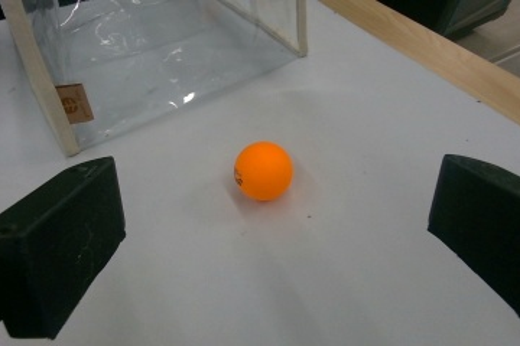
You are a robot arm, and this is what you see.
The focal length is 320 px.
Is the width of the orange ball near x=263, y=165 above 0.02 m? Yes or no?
yes
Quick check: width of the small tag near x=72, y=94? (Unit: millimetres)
18 mm
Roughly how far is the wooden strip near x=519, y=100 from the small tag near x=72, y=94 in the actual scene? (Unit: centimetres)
40.8 cm
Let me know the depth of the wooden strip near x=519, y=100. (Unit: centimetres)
31.4 cm
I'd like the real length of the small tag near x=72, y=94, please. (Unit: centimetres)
2.8 cm
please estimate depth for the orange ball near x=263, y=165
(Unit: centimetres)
20.1 cm
